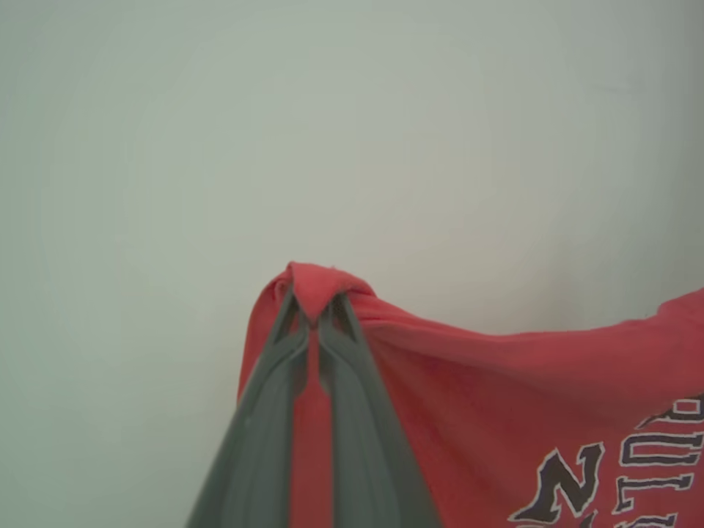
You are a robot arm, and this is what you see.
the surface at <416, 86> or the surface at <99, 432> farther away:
the surface at <416, 86>
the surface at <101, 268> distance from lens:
22 cm
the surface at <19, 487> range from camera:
20 cm
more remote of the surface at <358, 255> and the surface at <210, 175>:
the surface at <358, 255>
